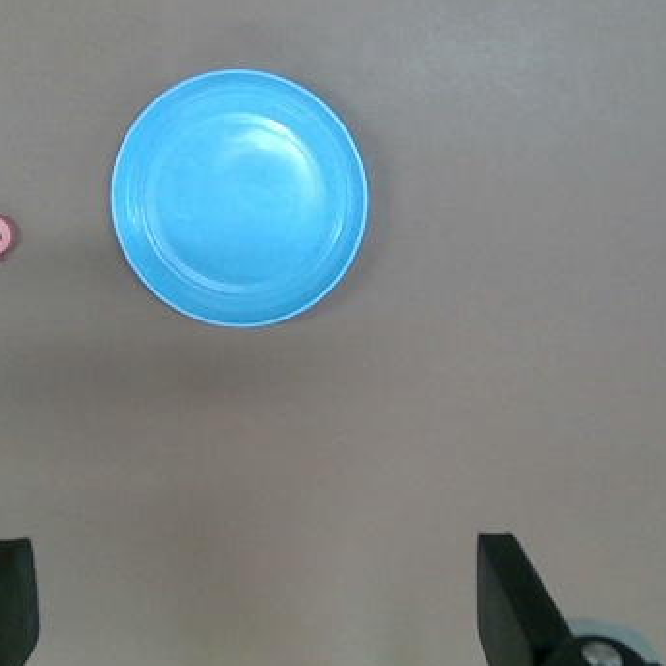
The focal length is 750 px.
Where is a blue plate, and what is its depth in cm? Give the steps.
Position in the image: (242, 197)
Edges: (239, 70), (239, 327)
Span in the image = 327 - 70 = 257 px
True span ≈ 19.9 cm
Distance from the camera = focal length · true span / span in the image = 750 · 19.9 / 257 = 58.1 cm
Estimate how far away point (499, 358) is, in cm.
61.8
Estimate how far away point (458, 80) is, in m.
0.578
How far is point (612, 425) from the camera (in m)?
0.626
